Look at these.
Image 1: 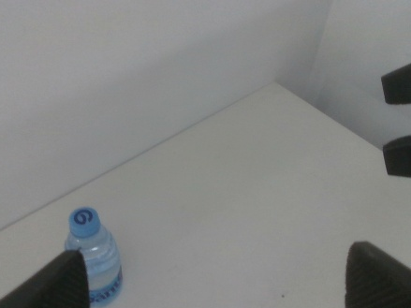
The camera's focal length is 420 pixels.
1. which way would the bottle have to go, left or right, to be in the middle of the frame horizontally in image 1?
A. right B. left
A
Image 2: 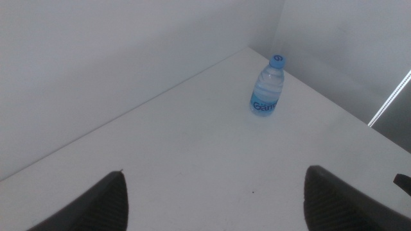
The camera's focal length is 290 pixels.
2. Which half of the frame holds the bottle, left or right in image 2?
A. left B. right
B
